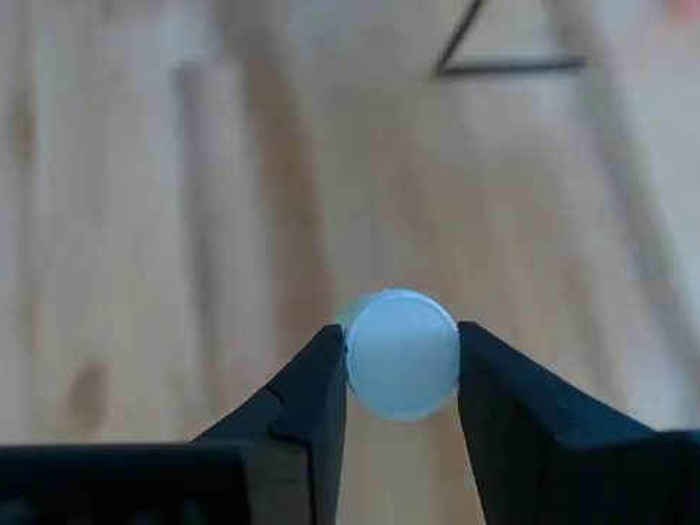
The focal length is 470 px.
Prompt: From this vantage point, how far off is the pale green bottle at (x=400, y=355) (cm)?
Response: The camera is 10.1 centimeters from the pale green bottle at (x=400, y=355).

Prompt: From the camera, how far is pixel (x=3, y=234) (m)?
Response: About 0.287 meters.

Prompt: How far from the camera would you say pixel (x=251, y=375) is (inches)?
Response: Somewhere near 11.6 inches.

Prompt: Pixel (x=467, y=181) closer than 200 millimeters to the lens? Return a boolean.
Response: False

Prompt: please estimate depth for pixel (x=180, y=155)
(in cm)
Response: That's 32.1 centimeters.

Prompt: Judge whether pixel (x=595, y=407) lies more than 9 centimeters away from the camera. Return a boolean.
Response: False

